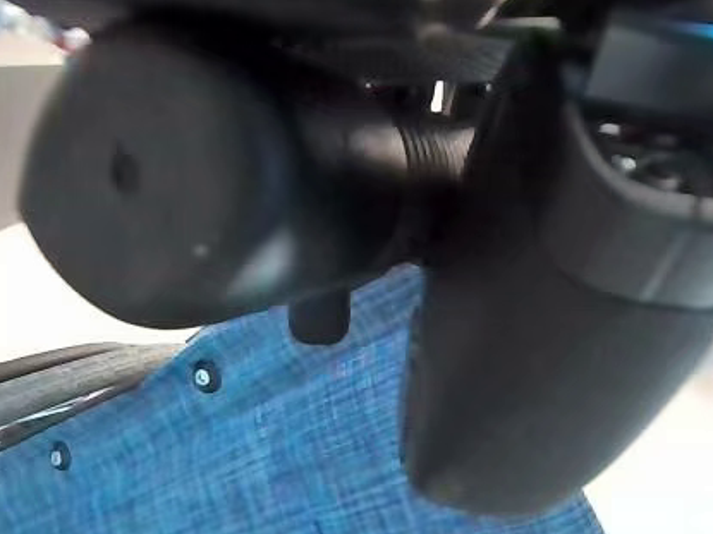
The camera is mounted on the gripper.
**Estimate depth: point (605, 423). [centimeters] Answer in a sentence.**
Relative to the camera, point (605, 423) sits at a depth of 6.2 centimetres.

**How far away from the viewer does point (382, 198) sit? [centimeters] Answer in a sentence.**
Point (382, 198) lies at roughly 6.4 centimetres from the camera.

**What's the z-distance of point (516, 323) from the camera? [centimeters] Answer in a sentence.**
Point (516, 323) sits 6.1 centimetres from the camera.

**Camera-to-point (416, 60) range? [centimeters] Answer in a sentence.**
In this image, the depth of point (416, 60) is roughly 6.8 centimetres.

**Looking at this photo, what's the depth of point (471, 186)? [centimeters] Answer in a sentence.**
In camera coordinates, point (471, 186) has a depth of 6.4 centimetres.

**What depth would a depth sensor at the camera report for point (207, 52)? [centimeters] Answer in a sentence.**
The distance between the lens and point (207, 52) is 4.9 centimetres.

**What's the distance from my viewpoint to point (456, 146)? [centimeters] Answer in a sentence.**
The range from the camera to point (456, 146) is 7.8 centimetres.

